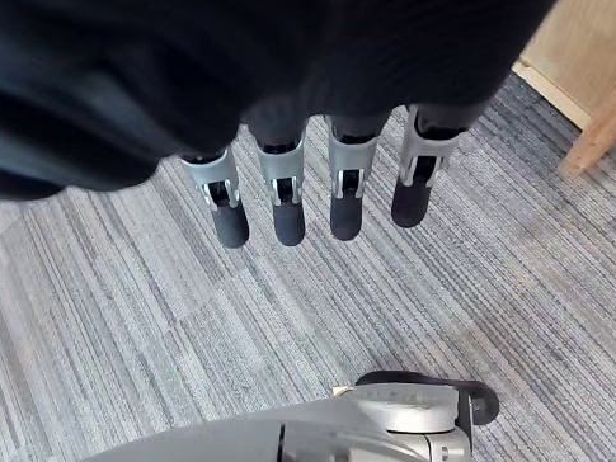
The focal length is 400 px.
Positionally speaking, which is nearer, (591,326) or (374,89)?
(374,89)

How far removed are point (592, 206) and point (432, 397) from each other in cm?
42.6

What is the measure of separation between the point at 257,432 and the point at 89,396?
816 millimetres

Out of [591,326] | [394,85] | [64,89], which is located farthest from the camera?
[591,326]

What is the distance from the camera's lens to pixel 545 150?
59.0 centimetres

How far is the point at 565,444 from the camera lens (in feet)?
1.61

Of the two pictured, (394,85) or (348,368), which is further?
(348,368)

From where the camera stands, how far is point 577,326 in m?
0.53

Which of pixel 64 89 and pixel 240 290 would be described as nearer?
pixel 64 89

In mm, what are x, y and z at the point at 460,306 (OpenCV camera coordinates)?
(212, 107, 572)

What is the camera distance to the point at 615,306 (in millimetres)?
520

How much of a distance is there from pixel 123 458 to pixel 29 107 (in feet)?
0.25

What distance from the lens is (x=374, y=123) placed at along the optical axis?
14.1cm

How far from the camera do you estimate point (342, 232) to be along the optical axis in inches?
8.29

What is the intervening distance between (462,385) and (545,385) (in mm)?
100

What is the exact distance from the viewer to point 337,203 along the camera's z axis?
0.609 ft

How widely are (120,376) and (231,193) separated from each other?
71.9 centimetres

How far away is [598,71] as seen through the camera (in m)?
0.49

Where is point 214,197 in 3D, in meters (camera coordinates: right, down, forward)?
(-0.038, -0.014, 0.164)

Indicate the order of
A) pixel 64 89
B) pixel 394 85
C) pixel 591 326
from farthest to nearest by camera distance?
1. pixel 591 326
2. pixel 394 85
3. pixel 64 89

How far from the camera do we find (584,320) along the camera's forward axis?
0.53 m

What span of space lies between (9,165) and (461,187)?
0.61m

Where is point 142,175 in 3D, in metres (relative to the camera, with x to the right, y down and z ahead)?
(-0.036, -0.012, 0.087)
